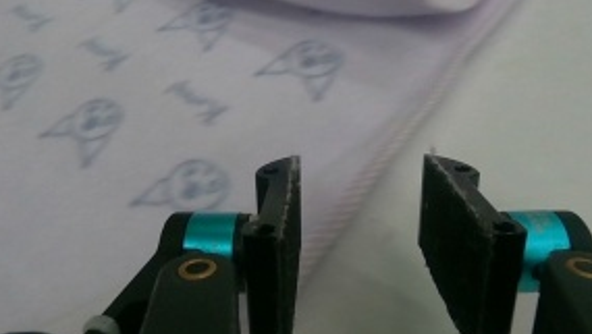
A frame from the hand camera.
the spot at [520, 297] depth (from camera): 3.6 in
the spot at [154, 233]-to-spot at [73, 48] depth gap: 2.2 in
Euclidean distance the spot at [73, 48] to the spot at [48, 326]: 4.6 in
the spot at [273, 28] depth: 7.0 in
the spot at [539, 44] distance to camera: 6.0 in
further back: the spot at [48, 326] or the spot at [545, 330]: The spot at [48, 326]
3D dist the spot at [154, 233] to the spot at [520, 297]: 4.0 in
